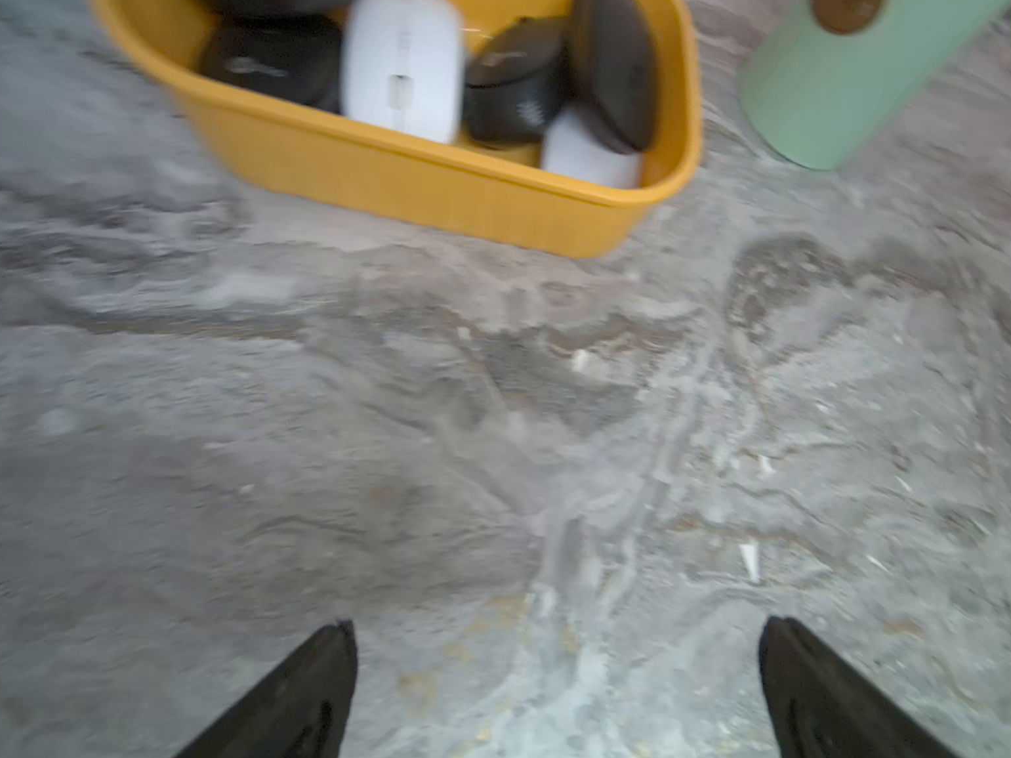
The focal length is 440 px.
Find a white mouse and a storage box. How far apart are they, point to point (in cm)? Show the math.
White mouse: at (405, 58), depth ≈ 19.1 cm
Storage box: at (461, 187), depth ≈ 19.1 cm
Gap across the image ≈ 5.8 cm
Depth gap = 19.1 - 19.1 = 0.0 cm
Total distance = √(gap across the image² + depth gap²) = √(5.8² + 0.0²) = 5.8 cm
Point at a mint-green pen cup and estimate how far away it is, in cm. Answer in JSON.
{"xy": [825, 86], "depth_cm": 28.2}
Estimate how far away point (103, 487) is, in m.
0.163
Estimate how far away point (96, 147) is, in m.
0.197
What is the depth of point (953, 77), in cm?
42.8
